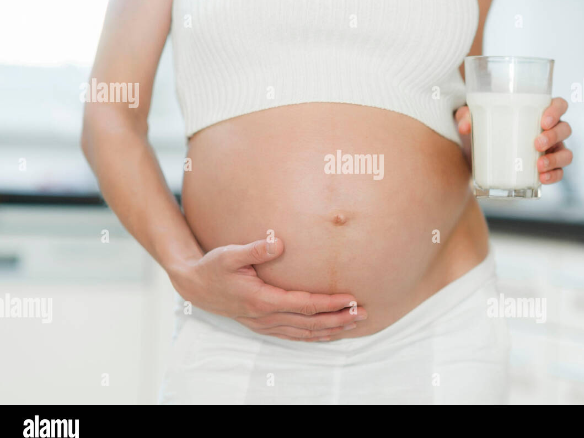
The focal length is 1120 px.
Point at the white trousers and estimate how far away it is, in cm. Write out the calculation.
Position in the image: (352, 366)
Opposite edges: (165, 374), (507, 343)
Size in pixels = sqrt((507 - 165)^2 + (374 - 343)^2) = 343 px
Physical size ≈ 32.8 cm
Depth = focal length * physical size / size in pixels = 1120 * 32.8 / 343 = 107.1 cm
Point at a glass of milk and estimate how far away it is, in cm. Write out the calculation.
Position in the image: (507, 123)
Opposite edges: (504, 197), (508, 57)
Size in pixels = sqrt((508 - 504)^2 + (197 - 57)^2) = 140 px
Physical size ≈ 13.0 cm
Depth = focal length * physical size / size in pixels = 1120 * 13.0 / 140 = 104.0 cm
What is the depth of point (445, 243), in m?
1.119
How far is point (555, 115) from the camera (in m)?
1.027
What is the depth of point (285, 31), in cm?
105.0
